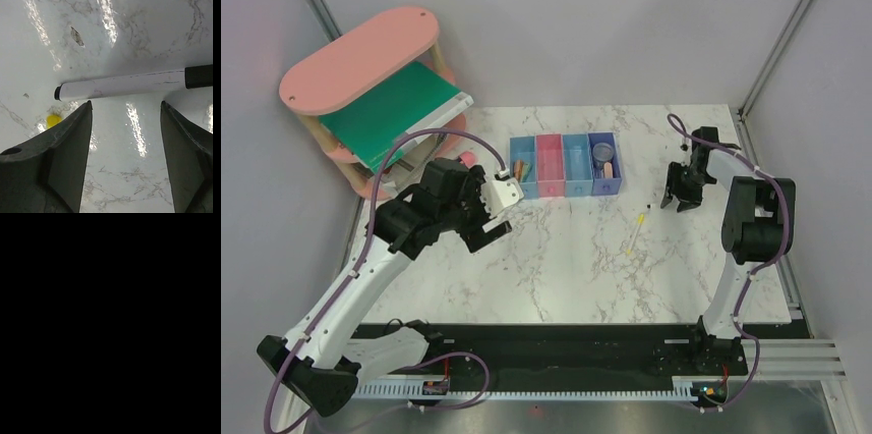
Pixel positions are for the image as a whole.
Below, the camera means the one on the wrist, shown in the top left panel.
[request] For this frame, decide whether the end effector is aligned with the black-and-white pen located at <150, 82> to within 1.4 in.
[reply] Yes.
